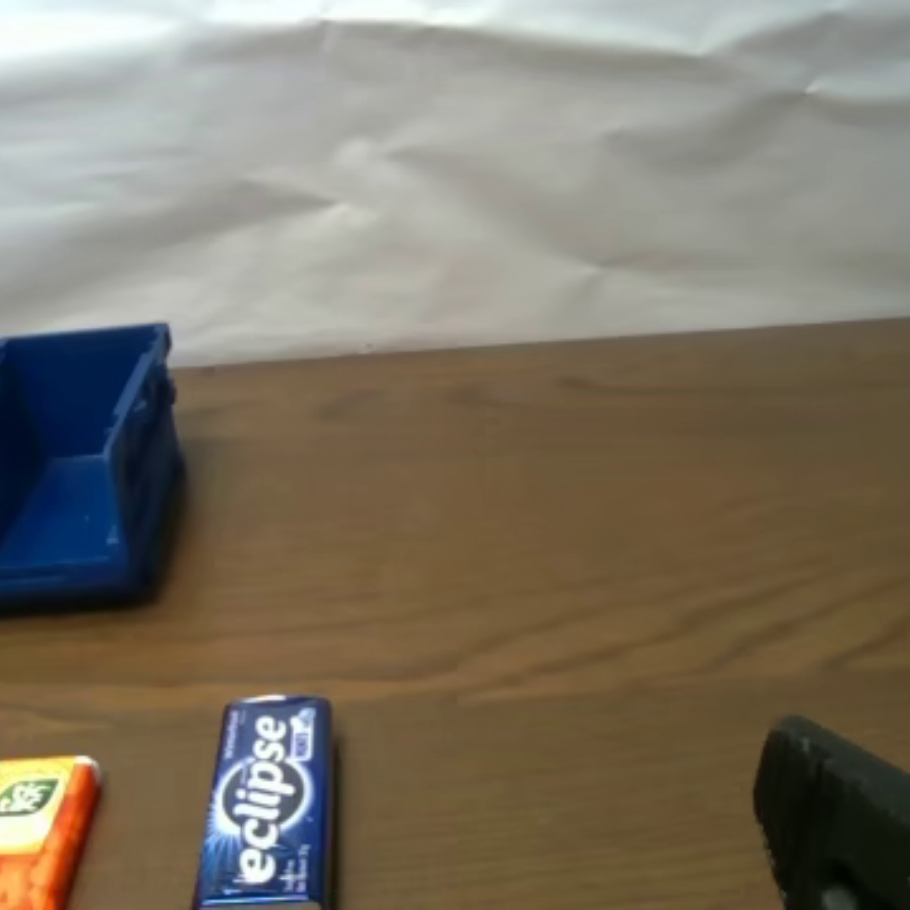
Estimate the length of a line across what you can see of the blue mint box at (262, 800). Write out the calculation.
Real span ≈ 3.9 cm
Endpoints: (210, 800), (331, 802)
Span in pixels = √((331 - 210)² + (802 - 800)²) = 121 px
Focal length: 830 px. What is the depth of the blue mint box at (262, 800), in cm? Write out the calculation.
Distance from the camera = focal length × real span / span in pixels = 830 × 3.9 / 121 = 26.8 cm
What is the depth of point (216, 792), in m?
0.264
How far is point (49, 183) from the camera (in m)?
0.535
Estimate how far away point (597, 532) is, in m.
0.415
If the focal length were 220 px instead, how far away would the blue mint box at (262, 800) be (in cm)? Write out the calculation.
Distance from the camera = focal length × real span / span in pixels = 220 × 3.9 / 121 = 7.1 cm
